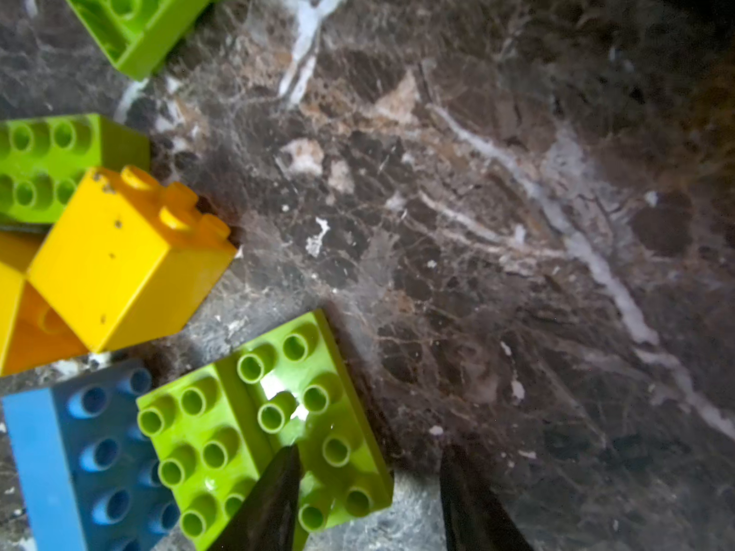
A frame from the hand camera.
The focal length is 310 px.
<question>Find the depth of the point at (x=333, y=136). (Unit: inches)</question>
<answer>4.1</answer>
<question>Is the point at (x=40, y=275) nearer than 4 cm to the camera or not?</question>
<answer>no</answer>
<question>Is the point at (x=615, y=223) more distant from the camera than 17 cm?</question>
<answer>no</answer>
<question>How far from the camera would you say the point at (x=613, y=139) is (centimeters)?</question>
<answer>9.1</answer>
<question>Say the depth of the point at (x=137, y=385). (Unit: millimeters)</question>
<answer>113</answer>
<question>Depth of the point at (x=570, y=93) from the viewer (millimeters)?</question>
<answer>92</answer>
